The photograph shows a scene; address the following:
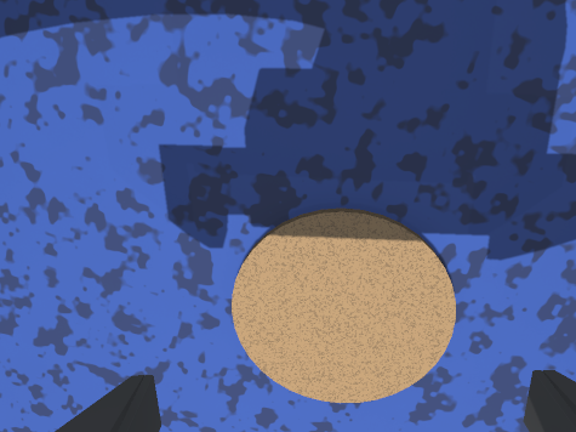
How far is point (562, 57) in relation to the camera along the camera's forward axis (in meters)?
0.129

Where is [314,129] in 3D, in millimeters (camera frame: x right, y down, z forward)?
(10, -32, 147)

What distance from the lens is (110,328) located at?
191mm

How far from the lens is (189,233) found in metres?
0.168

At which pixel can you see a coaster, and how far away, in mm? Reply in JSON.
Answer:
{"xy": [343, 306], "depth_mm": 169}

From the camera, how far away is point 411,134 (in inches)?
5.66

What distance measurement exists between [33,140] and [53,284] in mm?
65

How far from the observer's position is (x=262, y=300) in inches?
6.77

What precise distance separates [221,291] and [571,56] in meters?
0.155

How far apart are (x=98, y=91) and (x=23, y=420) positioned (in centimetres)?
17.6

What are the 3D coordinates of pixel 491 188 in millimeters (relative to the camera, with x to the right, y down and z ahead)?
(75, -10, 148)

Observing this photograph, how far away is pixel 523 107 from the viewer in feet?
0.448

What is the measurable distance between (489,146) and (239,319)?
4.70 inches

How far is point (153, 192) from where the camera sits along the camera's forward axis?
16.3 centimetres

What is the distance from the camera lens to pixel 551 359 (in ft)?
0.567
